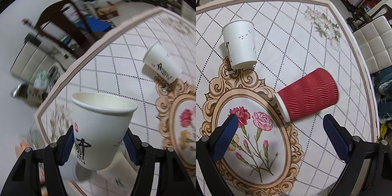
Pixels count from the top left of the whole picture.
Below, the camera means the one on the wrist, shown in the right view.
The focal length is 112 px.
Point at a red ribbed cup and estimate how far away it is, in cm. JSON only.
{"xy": [308, 94], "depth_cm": 18.8}
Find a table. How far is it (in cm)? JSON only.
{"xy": [305, 51], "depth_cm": 28.9}
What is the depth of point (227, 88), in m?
0.22
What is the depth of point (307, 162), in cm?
23.0
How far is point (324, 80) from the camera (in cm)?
19.1
